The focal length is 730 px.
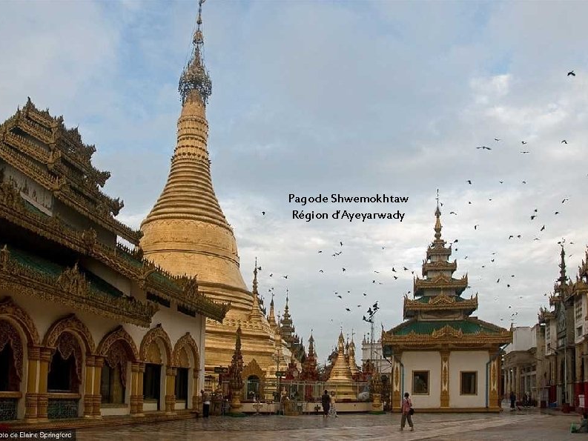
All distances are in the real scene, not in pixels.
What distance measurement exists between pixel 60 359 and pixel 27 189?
18.3 feet

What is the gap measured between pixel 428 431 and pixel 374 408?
16934mm

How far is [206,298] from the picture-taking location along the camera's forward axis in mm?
31663

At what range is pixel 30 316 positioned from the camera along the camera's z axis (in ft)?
63.6

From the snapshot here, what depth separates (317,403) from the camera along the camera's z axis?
131 ft

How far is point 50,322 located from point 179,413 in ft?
35.1

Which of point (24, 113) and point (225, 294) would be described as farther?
point (225, 294)

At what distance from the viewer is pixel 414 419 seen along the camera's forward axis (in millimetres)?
33944

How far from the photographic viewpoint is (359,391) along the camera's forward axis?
4847 centimetres

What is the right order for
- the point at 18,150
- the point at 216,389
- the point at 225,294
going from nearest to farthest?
1. the point at 18,150
2. the point at 216,389
3. the point at 225,294

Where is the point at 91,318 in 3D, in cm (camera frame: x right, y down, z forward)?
(-630, 305, 2269)

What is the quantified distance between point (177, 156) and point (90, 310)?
3265 centimetres

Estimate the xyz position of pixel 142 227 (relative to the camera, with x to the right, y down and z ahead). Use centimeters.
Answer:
(-1060, 52, 5112)

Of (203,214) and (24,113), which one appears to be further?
(203,214)

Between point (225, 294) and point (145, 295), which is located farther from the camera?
point (225, 294)

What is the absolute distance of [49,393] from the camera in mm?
20658

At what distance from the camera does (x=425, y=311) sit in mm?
46150

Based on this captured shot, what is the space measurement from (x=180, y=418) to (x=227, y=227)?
2366 centimetres

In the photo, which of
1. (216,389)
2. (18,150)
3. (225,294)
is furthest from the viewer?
(225,294)

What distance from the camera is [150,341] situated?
26981 millimetres

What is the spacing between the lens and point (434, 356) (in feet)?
140

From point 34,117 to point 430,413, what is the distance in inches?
1059

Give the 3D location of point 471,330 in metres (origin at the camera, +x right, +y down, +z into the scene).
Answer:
(10.48, 6.51, 43.10)
